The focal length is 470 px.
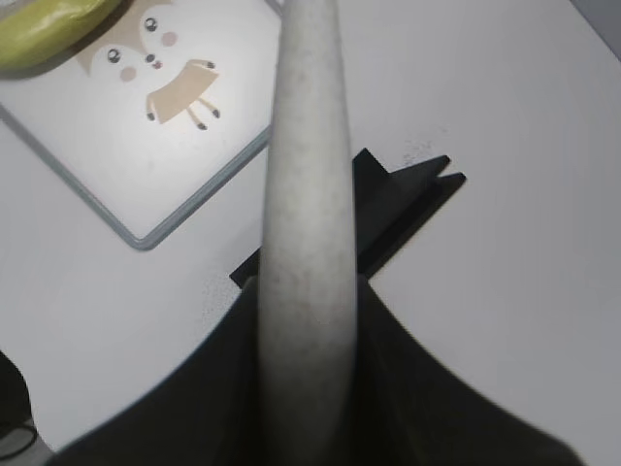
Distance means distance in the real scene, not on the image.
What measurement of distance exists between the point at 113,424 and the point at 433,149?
38.5 centimetres

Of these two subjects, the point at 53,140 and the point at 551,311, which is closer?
the point at 53,140

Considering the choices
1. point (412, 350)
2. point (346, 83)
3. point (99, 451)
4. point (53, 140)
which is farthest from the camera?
point (346, 83)

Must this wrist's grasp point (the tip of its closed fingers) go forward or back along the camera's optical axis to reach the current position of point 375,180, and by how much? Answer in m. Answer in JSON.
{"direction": "forward", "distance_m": 0.273}

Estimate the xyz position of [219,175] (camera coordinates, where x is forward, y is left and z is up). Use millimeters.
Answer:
(383, 75, 32)

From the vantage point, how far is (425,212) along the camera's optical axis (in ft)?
0.926

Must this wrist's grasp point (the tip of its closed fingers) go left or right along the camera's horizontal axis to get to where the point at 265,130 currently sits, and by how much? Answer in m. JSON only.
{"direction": "left", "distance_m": 0.037}

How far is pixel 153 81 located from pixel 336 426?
352 mm

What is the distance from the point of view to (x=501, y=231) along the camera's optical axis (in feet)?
1.388

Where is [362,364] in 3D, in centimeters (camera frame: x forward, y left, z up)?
(8.6, -0.9, -2.7)

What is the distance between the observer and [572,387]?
17.01 inches

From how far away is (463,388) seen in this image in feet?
0.238

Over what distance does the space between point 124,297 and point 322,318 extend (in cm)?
33.4

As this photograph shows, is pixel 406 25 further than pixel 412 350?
Yes

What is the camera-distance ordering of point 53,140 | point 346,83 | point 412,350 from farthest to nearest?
1. point 346,83
2. point 53,140
3. point 412,350

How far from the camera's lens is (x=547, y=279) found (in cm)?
42.9

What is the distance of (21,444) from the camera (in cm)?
36.4

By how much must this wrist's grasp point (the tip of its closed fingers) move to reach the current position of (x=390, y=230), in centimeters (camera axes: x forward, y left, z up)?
(16.2, -4.8, 1.6)

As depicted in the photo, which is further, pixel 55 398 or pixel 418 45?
pixel 418 45

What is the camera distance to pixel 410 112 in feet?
1.355

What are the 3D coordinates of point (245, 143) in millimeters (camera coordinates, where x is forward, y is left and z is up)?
(386, 55, 58)

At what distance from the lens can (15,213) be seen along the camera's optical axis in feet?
1.195

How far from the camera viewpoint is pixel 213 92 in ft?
1.258

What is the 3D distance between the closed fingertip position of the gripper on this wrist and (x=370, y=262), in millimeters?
162

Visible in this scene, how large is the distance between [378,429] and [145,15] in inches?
15.22

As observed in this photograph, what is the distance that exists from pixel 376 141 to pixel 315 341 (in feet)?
1.127

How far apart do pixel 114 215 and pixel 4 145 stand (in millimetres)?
96
